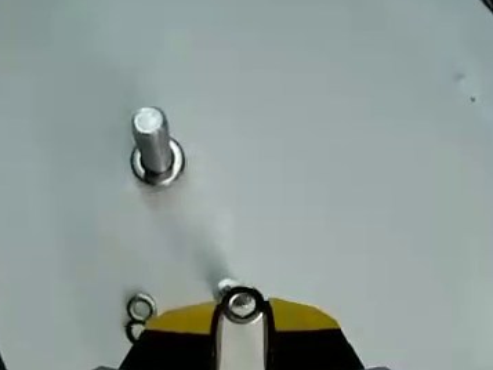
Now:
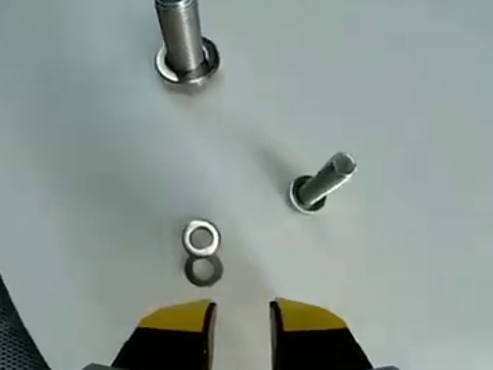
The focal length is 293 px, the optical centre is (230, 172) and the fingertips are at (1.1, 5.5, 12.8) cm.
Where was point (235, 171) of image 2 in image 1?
[179, 264]
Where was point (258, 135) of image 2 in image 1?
[205, 241]
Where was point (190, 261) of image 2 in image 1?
[130, 324]
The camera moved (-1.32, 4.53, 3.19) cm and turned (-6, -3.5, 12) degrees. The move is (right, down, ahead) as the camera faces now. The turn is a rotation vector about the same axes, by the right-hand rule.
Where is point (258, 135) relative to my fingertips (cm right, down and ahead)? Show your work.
Same point in image 1: (205, 241)
Lens distortion: small
With the camera's turn undone = (205, 241) rotated by (6, 3.5, -12) degrees = (235, 211)
Disparity in y = 211 − 135 = 76 px
Pixels from centre = 211 − 172 = 39 px
Depth = (focal length × move down − pixels from centre × move ahead) ÷ disparity = (293 × 4.53 − 39 × 3.19) ÷ 76 = (1327.29 − 124.41) ÷ 76 = 1202.88 ÷ 76 = 15.8 cm
Right of the camera = (x − centre x) × depth ÷ focal length = (258 − 230) × 15.8 ÷ 293 = 1.5 cm
Down from the camera = (y − centre y) × depth ÷ focal length = (135 − 172) × 15.8 ÷ 293 = -2.0 cm
From the fingertips = (right, down, depth) − fingertips = (1.5, -2.0, 15.8) − (1.1, 5.5, 12.8) = (0.4, -7.5, 3.0) cm
Would closing now pinch that exact spot? no
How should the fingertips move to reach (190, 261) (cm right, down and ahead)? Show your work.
Same point in image 1: (130, 324)
Lens distortion: too large to triangulate
Depth by eye ≈ 14.2 cm
Right of the camera ≈ -2.0 cm
Down from the camera ≈ 4.5 cm
From the fingertips = (right, down, depth) − fingertips = (-2.0, 4.5, 14.2) − (1.1, 5.5, 12.8) = (-3.1, -1.0, 1.4) cm
Would closing now pinch that exact spot? maybe
